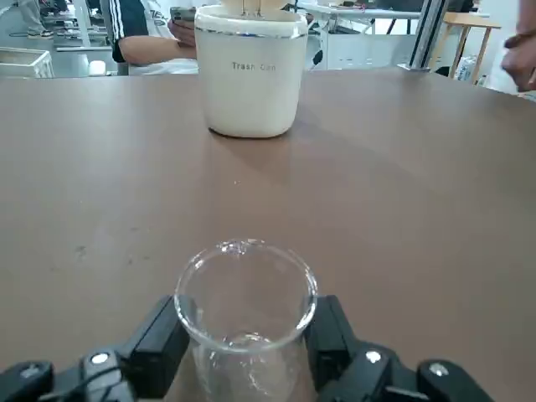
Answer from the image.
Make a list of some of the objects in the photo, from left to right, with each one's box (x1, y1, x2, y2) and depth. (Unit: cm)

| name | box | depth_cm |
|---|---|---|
| white plastic basket | [0, 47, 54, 78] | 139.5 |
| white trash can | [195, 4, 308, 137] | 35.4 |
| wooden stool | [430, 13, 501, 84] | 212.3 |

